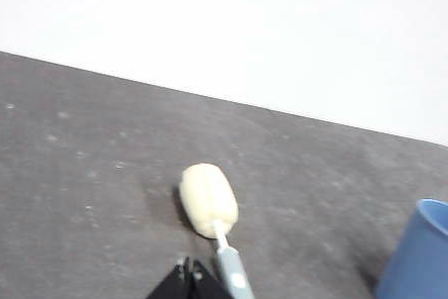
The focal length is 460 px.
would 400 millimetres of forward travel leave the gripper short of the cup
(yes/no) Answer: No
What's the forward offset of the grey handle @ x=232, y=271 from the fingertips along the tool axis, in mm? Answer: 234
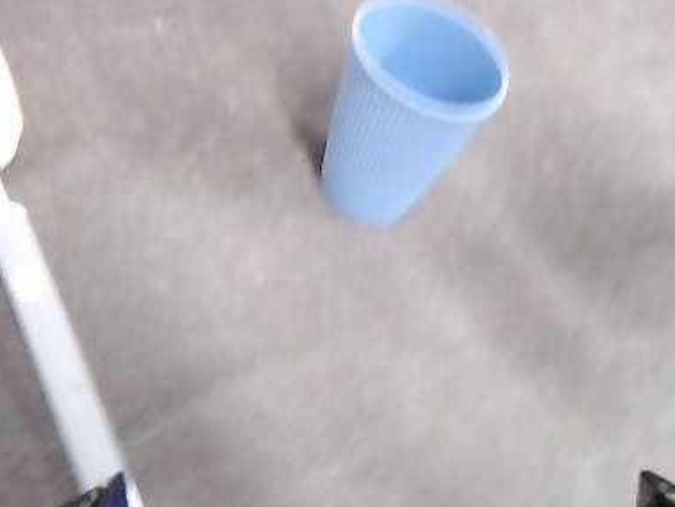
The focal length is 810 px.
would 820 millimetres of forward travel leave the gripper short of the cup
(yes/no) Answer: No
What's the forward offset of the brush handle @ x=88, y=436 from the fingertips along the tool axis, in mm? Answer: 196
